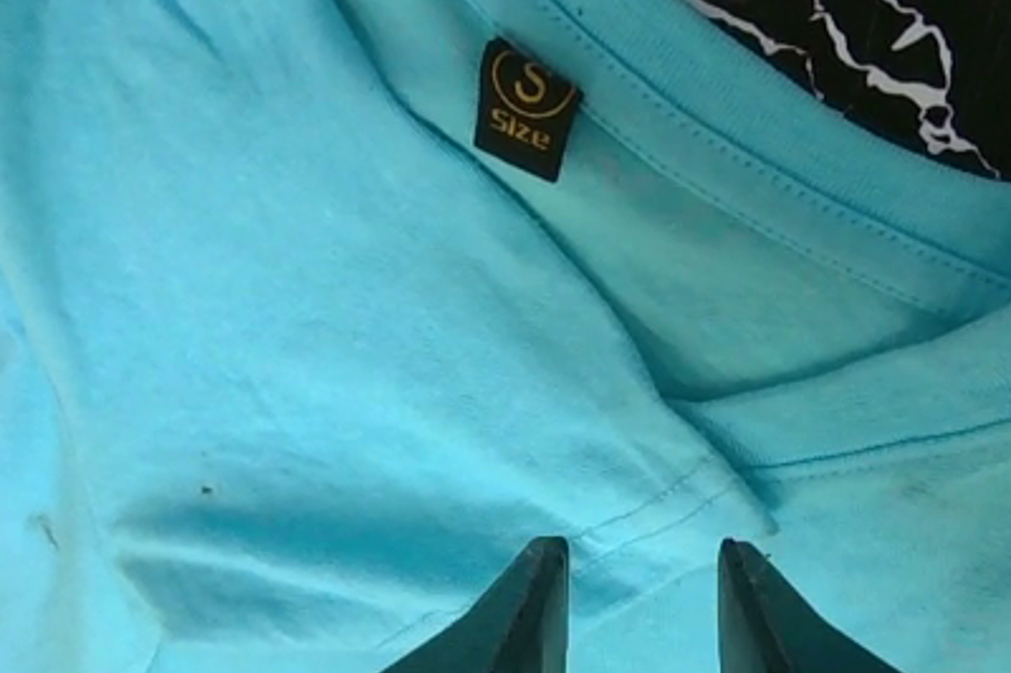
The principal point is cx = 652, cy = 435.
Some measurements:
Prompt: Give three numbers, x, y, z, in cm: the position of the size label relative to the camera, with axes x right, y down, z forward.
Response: (-1.9, -5.0, 14.8)

